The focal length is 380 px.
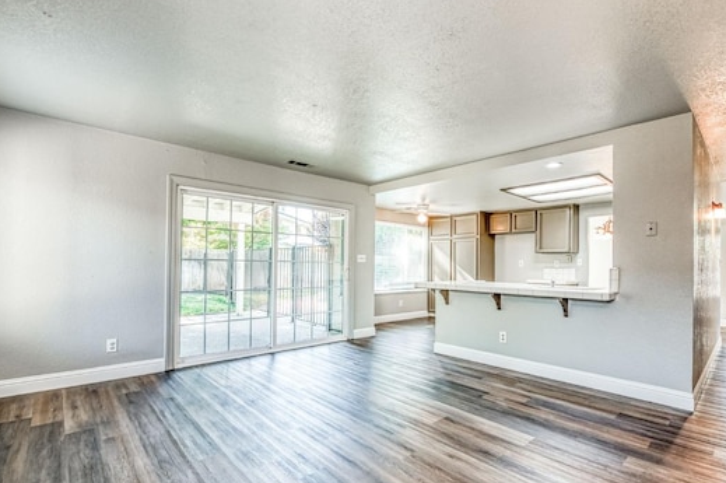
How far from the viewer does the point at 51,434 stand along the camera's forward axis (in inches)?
109

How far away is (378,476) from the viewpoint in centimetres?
205

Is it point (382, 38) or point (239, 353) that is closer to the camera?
point (382, 38)

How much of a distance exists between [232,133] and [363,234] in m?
2.67

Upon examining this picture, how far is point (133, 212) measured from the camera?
13.9ft

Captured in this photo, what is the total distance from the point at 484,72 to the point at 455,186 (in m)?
2.88

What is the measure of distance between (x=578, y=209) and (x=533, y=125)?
12.6ft

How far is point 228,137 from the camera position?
4.16m

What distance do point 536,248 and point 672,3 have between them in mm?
5577

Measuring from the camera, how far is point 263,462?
2268 millimetres

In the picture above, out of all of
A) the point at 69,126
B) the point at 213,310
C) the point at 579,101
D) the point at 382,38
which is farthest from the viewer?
the point at 213,310

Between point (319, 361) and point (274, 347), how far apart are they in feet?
2.81

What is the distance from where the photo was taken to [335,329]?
588 centimetres

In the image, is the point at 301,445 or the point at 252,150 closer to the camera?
the point at 301,445

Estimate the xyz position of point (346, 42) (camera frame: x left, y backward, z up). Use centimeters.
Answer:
(8, -230, 116)

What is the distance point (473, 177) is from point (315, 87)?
8.49 feet

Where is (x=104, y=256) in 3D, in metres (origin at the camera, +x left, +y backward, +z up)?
(2.59, -4.06, -0.17)

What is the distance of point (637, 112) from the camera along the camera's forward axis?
119 inches

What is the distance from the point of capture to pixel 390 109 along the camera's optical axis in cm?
323

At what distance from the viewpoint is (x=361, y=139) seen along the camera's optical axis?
13.1ft

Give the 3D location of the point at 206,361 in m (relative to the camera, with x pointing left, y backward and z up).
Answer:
(1.82, -4.57, -1.43)

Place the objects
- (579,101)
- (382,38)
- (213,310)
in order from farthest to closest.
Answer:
(213,310), (579,101), (382,38)
